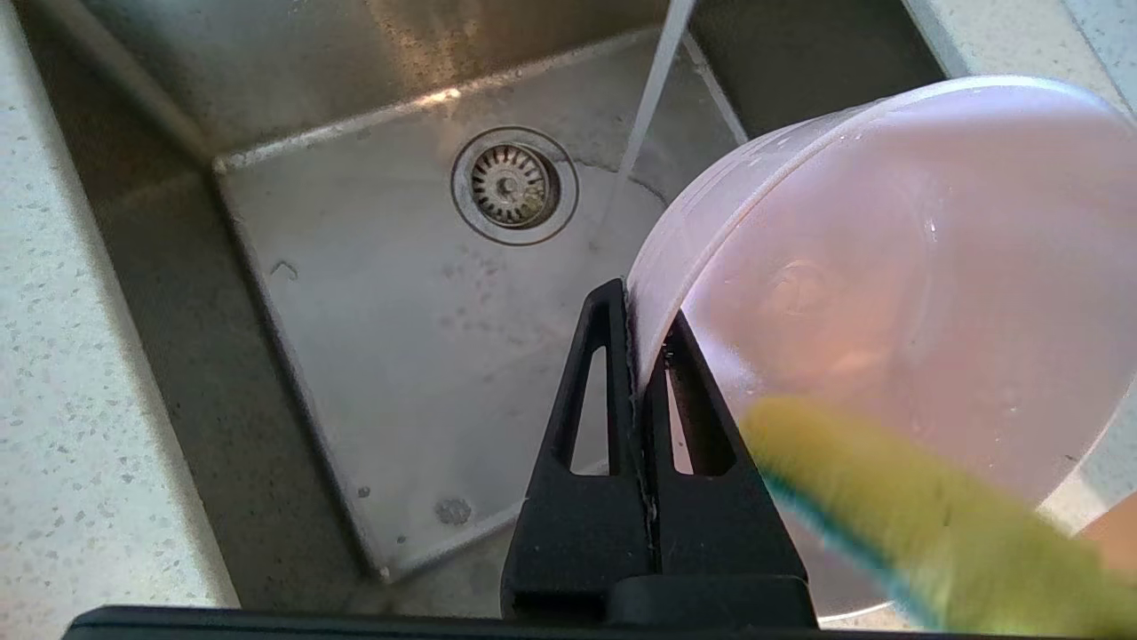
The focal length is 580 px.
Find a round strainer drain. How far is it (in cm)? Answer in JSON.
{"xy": [515, 174], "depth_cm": 54.0}
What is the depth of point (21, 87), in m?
0.261
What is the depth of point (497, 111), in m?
0.550
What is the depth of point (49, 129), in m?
0.266
